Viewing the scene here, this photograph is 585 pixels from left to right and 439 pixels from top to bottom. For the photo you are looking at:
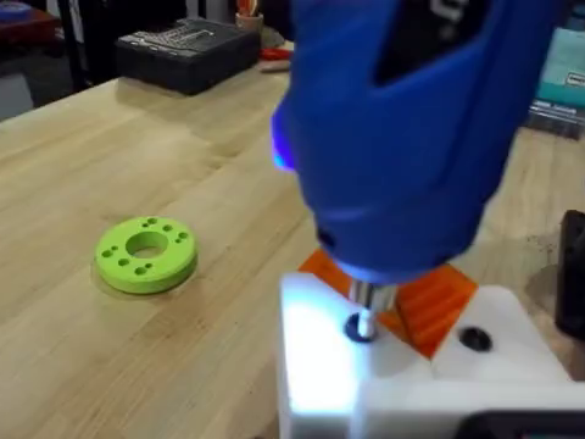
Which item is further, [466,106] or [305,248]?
[305,248]

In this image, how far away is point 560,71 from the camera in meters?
0.72

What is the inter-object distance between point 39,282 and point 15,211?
0.12 meters

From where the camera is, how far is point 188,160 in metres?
0.56

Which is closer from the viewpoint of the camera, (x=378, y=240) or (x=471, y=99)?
(x=471, y=99)

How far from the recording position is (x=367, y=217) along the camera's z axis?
119 millimetres

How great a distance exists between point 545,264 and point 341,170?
430 mm

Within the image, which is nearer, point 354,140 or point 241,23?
point 354,140

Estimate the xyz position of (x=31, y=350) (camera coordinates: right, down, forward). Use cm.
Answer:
(-19.6, 9.8, 31.9)

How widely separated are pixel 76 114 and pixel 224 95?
235mm

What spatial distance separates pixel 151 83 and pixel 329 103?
0.71 metres

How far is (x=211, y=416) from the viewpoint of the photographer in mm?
296

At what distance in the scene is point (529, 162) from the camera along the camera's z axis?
0.64 meters

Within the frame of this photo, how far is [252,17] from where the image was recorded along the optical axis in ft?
3.01

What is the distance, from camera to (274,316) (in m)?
0.37

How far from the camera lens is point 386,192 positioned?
0.11m

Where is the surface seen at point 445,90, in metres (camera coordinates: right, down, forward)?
(0.033, -0.028, 0.099)

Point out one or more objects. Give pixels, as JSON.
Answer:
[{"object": "screw", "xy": [354, 328]}]
